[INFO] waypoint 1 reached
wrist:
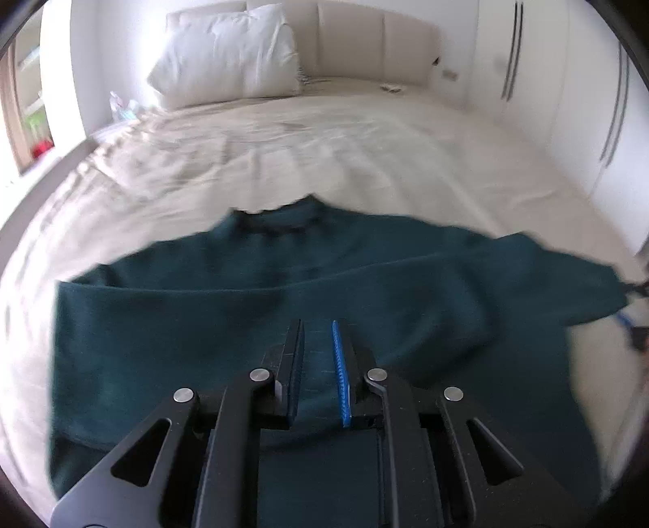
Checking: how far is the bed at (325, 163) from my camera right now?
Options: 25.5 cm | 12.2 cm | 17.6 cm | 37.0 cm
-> 37.0 cm
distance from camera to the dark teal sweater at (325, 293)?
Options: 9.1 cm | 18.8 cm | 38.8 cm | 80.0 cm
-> 18.8 cm
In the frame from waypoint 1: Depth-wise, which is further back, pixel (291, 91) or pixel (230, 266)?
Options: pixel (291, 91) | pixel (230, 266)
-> pixel (291, 91)
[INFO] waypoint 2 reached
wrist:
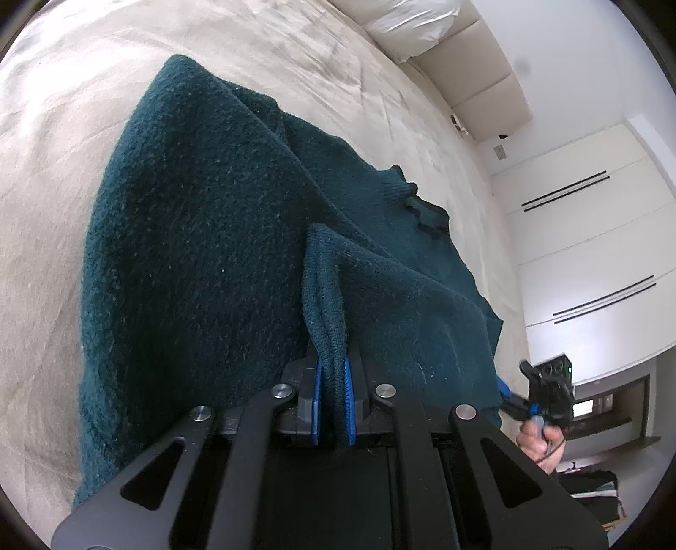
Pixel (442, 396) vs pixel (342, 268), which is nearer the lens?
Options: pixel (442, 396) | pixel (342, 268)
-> pixel (342, 268)
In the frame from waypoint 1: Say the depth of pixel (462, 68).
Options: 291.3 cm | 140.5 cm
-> 140.5 cm
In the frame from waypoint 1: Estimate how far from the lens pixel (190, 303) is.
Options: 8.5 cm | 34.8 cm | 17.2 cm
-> 17.2 cm
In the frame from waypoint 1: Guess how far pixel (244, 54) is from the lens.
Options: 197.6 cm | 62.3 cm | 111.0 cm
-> 62.3 cm
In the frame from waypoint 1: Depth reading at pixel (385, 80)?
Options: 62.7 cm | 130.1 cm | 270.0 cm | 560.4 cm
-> 130.1 cm
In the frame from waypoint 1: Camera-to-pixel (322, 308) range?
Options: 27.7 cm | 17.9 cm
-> 17.9 cm
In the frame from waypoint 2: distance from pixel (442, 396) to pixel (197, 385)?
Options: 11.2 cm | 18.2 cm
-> 18.2 cm
